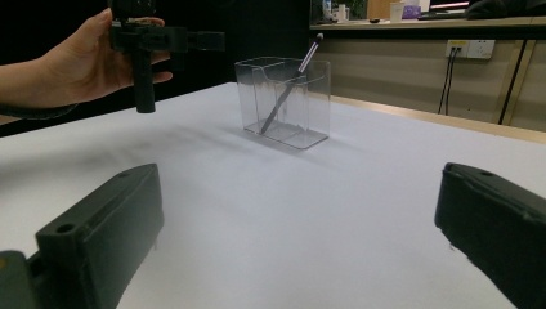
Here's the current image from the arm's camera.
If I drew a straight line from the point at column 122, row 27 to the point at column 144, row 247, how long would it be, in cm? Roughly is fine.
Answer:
They're about 28 centimeters apart.
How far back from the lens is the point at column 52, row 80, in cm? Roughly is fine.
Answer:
Depth: 32 centimeters.
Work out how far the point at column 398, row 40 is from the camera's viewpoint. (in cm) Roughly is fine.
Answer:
Somewhere near 149 centimeters.
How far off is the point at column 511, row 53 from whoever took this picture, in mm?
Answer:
About 1165 millimeters from the camera.
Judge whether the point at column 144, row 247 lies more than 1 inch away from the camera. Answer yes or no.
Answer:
yes
